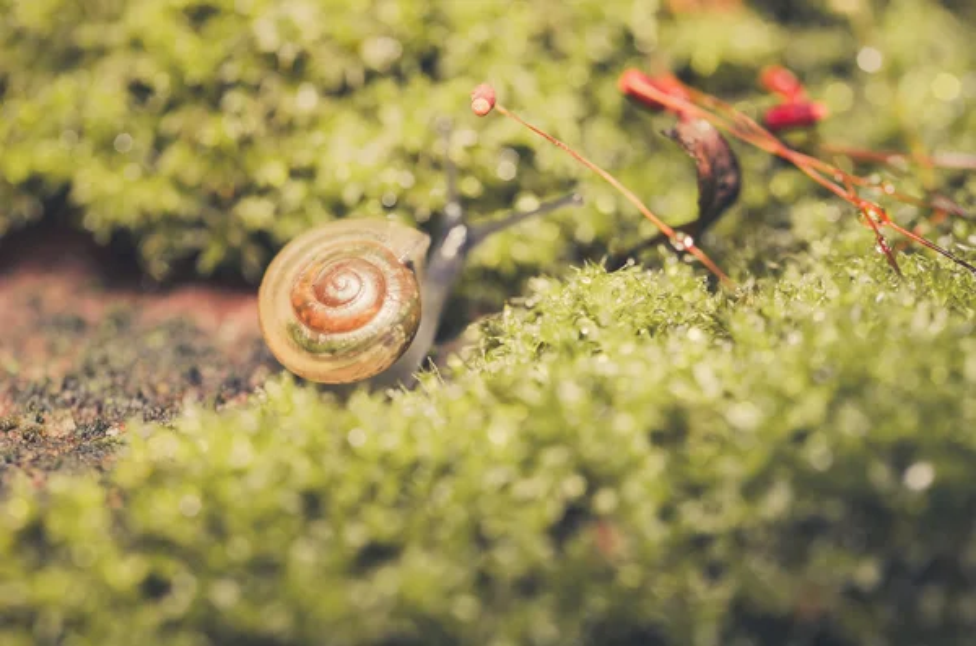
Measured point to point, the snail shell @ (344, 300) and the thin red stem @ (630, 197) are 1.4 cm apart.
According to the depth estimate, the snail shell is 4.6 cm from the camera.
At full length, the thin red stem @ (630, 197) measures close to 1.4 cm.
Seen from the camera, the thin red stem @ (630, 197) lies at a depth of 4.7 cm.
